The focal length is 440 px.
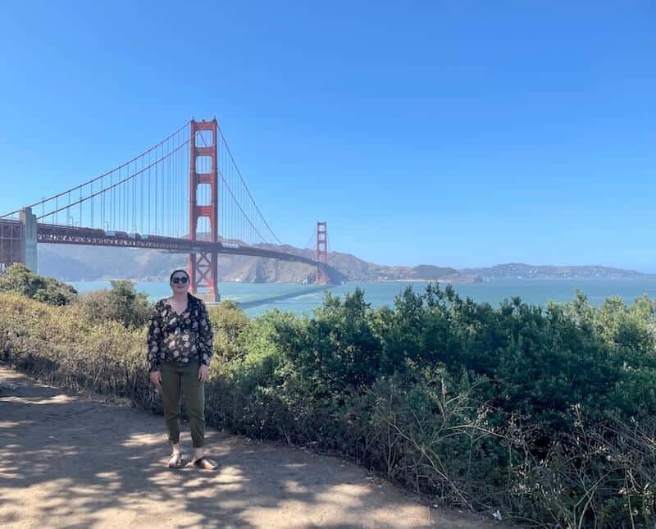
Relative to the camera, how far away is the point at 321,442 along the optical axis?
336cm

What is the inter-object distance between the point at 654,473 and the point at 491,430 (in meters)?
0.84

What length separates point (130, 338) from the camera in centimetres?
552

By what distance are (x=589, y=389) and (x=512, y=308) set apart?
100 cm

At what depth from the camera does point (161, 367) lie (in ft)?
9.95

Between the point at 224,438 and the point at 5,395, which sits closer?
the point at 224,438

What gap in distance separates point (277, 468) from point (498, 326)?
214 centimetres

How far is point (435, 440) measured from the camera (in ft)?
8.79

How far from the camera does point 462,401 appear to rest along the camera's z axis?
2768 millimetres

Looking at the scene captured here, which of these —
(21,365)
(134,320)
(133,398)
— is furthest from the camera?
(134,320)

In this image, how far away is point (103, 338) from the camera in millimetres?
5367

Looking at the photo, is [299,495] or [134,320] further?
[134,320]

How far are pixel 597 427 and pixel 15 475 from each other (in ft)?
12.5

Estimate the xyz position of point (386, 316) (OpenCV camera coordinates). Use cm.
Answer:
(54, 49, 406)

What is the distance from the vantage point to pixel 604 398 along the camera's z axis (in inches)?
120

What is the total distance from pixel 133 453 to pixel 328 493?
1.54 metres

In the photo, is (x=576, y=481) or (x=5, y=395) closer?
(x=576, y=481)

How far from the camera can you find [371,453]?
10.1ft

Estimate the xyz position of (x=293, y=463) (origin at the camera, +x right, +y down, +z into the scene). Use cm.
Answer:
(-25, 141, 310)

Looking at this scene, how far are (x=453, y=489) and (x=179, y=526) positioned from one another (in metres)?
1.53

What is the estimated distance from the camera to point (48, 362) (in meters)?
5.82

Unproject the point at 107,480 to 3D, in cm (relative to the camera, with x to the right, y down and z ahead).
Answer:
(-138, 135, 274)

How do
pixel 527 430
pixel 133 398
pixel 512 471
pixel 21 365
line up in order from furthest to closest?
pixel 21 365 > pixel 133 398 > pixel 527 430 > pixel 512 471
